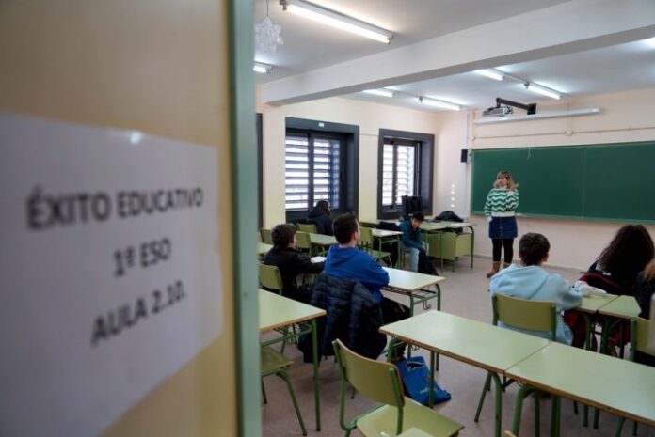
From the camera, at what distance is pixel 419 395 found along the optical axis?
101 inches

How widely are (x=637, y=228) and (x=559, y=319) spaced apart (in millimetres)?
921

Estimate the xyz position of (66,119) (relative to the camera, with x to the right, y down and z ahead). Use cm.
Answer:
(-23, -9, 37)

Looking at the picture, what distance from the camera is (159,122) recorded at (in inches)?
19.3

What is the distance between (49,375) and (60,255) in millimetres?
101

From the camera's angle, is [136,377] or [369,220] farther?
[369,220]

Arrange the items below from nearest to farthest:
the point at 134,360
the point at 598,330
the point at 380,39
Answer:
1. the point at 134,360
2. the point at 598,330
3. the point at 380,39

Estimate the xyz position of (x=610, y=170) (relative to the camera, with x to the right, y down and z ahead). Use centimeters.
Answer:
(430, -73, 643)

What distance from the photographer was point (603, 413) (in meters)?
2.61

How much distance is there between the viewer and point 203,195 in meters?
0.57

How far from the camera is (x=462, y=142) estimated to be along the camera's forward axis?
818 centimetres

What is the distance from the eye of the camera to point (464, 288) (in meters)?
5.66

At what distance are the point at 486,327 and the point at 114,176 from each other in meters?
2.12

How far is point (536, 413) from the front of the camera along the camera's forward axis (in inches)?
84.6

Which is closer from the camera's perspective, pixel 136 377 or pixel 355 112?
pixel 136 377

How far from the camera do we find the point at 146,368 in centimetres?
47

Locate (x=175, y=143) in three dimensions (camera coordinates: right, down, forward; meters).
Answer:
(-0.18, -0.09, 0.51)

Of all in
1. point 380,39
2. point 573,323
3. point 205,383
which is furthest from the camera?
point 380,39

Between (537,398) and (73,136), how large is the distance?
93.6 inches

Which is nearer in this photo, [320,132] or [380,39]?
[380,39]

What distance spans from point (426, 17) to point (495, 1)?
0.54 meters

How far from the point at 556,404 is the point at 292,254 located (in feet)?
6.52

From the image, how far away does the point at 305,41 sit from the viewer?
4125mm
